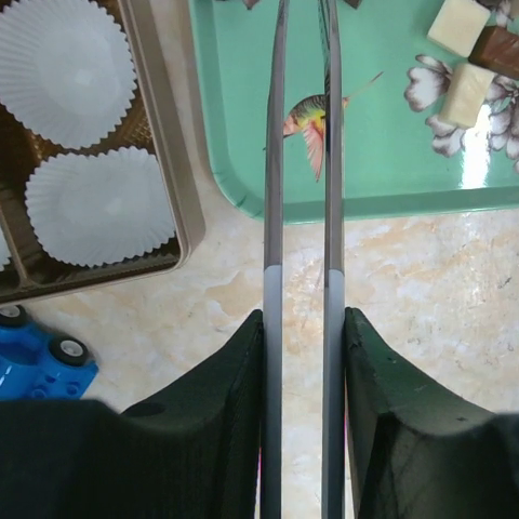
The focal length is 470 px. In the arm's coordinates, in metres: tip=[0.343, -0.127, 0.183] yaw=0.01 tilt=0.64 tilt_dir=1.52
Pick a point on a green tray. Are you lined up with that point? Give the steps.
Green tray: pixel (414, 175)
Where the gripper would land if lowered vertically: (294, 230)
Error right in the picture ~ 0.077 m
Error up in the picture ~ 0.037 m
Picture right, in the arm's axes = (cos(yaw), sin(yaw)) = (cos(0.01), sin(0.01)) = (1.000, 0.010)
Picture up, in the arm's axes = (-sin(yaw), cos(yaw)) = (-0.010, 1.000)
Move = error right * picture right + error up * picture up = 0.077 * (1.000, 0.010) + 0.037 * (-0.010, 1.000) = (0.077, 0.038) m
New position = tip + move = (0.343, -0.127) + (0.077, 0.038) = (0.420, -0.089) m
Distance to move = sqrt(0.077**2 + 0.038**2) = 0.086 m
Lined up (within 0.02 m)? 0.086 >= 0.02, so no
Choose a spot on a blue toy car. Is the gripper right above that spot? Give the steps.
Blue toy car: pixel (10, 361)
Where the gripper would land if lowered vertically: (294, 230)
Error right in the picture ~ -0.179 m
Error up in the picture ~ -0.077 m
Picture right, in the arm's axes = (cos(yaw), sin(yaw)) = (cos(0.01), sin(0.01)) = (1.000, 0.010)
Picture up, in the arm's axes = (-sin(yaw), cos(yaw)) = (-0.010, 1.000)
Move = error right * picture right + error up * picture up = -0.179 * (1.000, 0.010) + (-0.077) * (-0.010, 1.000) = (-0.178, -0.079) m
New position = tip + move = (0.343, -0.127) + (-0.178, -0.079) = (0.165, -0.206) m
Distance to move = sqrt((-0.178)**2 + (-0.079)**2) = 0.195 m
Lined up (within 0.02 m)? 0.195 >= 0.02, so no
